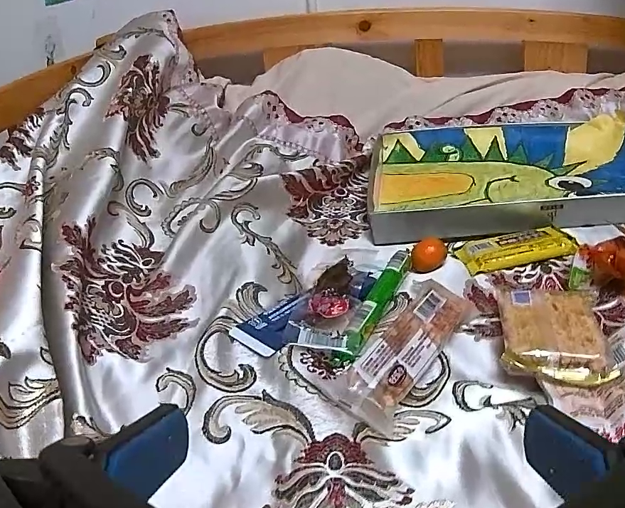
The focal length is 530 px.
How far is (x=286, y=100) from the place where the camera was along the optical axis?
772mm

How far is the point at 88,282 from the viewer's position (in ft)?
1.383

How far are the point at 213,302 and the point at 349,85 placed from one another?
499 mm

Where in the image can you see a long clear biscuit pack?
[406,348]

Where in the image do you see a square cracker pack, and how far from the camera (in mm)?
(554, 335), 346 mm

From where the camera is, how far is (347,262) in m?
0.464

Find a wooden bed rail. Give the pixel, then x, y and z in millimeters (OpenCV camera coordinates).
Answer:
(424, 25), at (180, -386, 815)

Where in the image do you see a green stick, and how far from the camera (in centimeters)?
(377, 302), 41.6 centimeters

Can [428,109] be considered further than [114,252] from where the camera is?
Yes

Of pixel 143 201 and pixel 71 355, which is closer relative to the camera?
pixel 71 355

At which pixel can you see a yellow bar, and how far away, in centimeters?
[516, 246], 45.4 centimeters

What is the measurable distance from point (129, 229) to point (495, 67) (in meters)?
0.660

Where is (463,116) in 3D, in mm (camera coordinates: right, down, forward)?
(226, -210, 758)

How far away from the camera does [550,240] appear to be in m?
0.451

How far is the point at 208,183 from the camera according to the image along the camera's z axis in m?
0.623

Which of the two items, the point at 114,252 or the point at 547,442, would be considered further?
the point at 114,252

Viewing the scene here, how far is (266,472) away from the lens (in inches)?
11.21

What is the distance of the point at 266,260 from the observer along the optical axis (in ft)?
1.549

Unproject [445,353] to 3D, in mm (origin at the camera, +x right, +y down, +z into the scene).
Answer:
(99, 75, 382)

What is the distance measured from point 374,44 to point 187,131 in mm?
357

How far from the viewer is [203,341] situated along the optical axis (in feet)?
1.231

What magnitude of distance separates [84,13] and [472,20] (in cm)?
73.9
